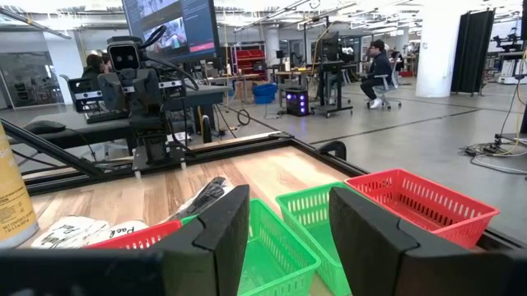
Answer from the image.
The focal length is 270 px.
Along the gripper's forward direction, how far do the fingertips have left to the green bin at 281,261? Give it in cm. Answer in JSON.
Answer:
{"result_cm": 15.6}
